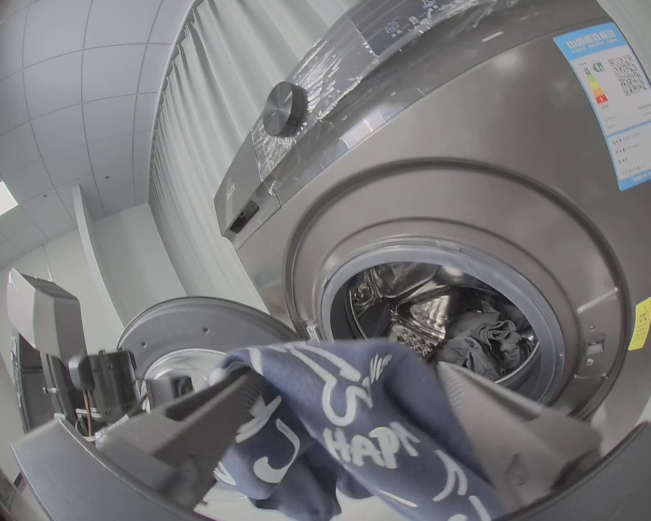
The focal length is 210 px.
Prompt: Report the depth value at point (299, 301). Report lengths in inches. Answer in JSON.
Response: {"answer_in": 13.9}

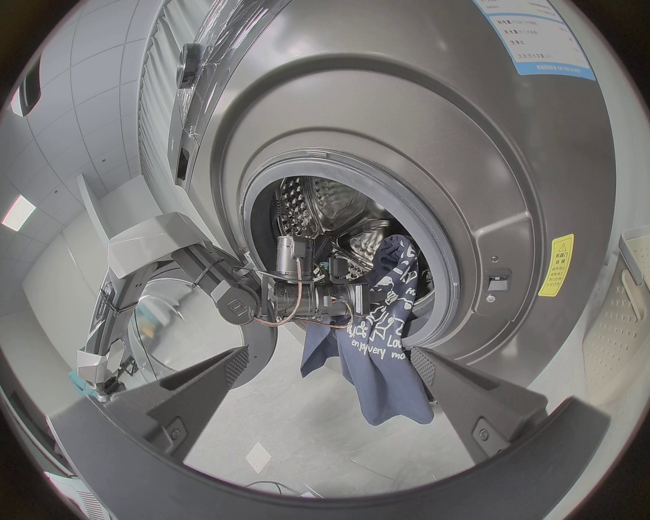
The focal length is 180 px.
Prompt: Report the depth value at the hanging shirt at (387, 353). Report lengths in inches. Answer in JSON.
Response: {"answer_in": 9.5}

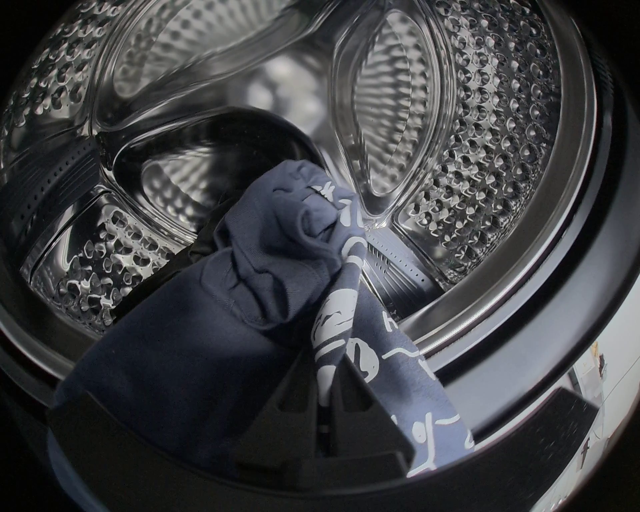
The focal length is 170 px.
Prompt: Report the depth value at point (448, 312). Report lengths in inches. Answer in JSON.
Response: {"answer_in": 4.3}

